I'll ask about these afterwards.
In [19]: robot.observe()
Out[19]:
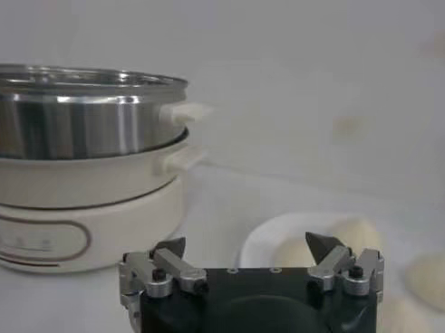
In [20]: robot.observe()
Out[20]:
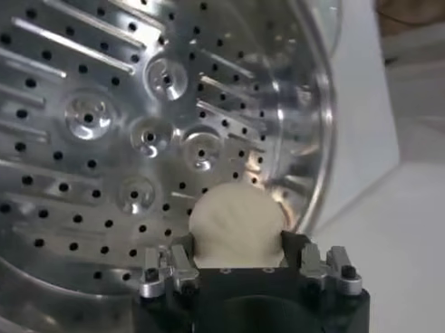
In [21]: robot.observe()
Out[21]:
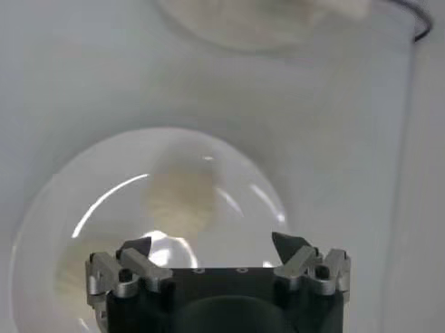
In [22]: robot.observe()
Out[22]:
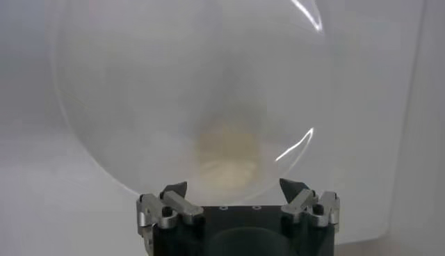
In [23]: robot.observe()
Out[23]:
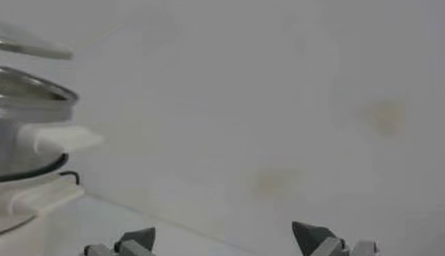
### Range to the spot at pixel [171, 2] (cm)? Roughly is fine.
61

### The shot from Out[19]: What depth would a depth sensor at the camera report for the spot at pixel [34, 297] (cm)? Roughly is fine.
32

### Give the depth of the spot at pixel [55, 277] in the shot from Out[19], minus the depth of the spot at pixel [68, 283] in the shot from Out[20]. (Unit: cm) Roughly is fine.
11

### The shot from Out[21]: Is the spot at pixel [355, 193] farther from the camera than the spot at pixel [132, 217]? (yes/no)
yes

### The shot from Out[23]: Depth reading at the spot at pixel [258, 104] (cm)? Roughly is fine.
60

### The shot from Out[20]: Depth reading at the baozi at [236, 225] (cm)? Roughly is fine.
22

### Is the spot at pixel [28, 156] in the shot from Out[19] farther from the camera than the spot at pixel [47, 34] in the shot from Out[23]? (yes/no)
no

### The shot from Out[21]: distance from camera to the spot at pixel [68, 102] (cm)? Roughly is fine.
31

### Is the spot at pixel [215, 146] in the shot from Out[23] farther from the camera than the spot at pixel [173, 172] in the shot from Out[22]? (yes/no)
yes

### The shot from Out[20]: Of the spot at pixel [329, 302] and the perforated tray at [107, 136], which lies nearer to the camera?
spot at pixel [329, 302]

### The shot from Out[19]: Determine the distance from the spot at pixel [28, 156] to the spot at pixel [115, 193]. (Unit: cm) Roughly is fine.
9

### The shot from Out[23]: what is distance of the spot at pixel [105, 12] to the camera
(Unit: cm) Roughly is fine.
64

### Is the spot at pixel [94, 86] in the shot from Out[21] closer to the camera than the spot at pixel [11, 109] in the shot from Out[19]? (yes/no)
no

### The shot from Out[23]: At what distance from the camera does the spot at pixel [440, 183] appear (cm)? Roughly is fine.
58

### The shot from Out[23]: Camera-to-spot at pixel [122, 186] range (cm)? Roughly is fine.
65

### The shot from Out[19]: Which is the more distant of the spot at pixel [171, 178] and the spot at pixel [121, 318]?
spot at pixel [171, 178]

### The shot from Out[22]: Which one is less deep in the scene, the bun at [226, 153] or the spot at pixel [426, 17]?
bun at [226, 153]

